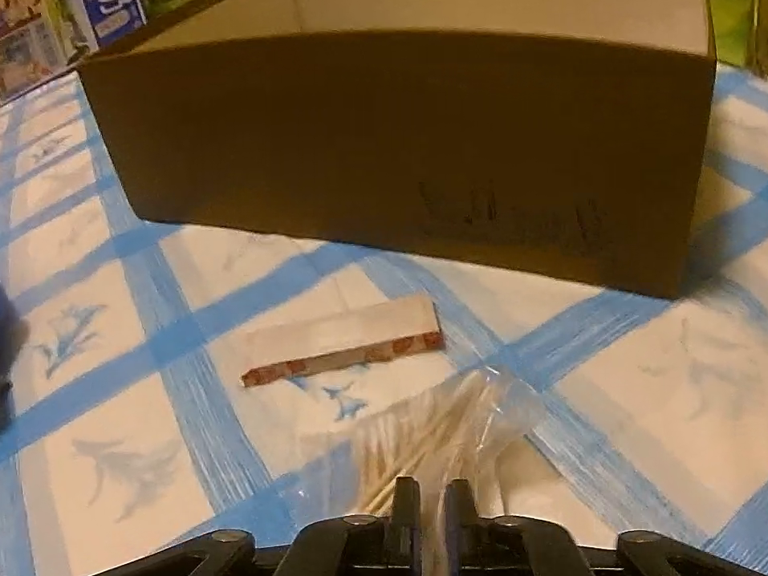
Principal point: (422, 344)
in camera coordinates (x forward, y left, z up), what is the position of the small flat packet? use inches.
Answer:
(10.0, 1.4, 0.1)
